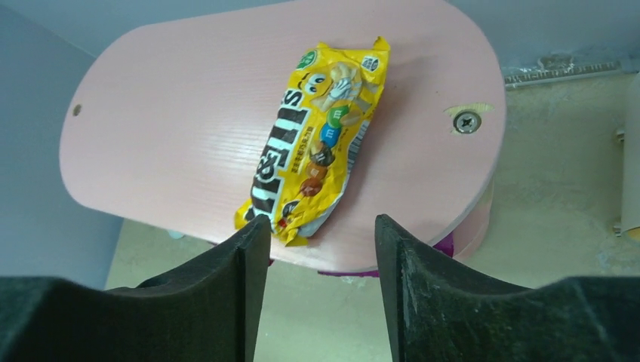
sideways move to the packet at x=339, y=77 - 0.3 in right
jaw tips to the packet forward along the gripper's pointing direction - 2.7 in
